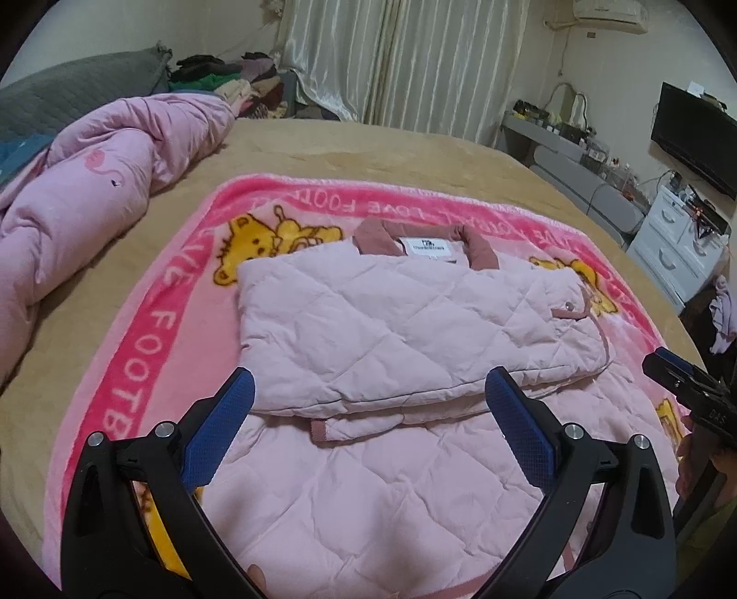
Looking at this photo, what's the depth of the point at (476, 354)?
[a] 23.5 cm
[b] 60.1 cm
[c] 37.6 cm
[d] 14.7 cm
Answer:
a
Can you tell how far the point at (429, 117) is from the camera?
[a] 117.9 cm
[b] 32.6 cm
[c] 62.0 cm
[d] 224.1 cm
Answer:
d
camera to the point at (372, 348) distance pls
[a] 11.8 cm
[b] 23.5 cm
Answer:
b
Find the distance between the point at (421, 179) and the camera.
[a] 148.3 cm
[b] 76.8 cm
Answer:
b
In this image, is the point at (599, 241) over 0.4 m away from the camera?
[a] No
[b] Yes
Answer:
b
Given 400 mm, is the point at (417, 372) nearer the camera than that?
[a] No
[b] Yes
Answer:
b
